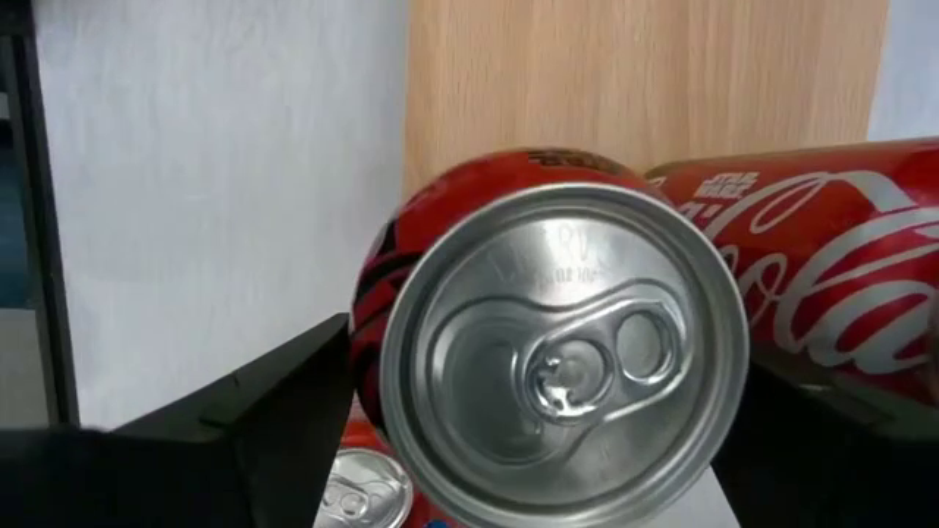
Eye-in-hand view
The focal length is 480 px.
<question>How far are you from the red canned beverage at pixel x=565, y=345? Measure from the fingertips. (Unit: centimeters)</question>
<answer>3.7 centimeters</answer>
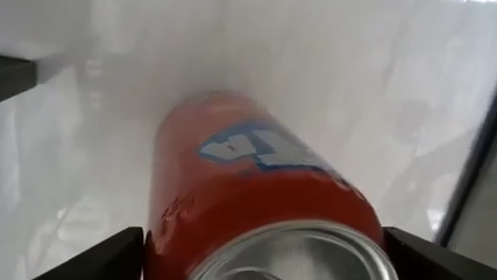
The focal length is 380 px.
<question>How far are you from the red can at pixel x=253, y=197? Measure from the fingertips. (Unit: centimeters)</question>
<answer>3.3 centimeters</answer>
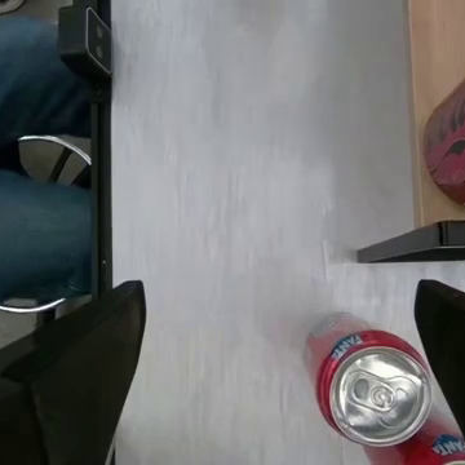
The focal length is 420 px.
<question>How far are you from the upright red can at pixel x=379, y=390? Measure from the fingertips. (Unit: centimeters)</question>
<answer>14.7 centimeters</answer>
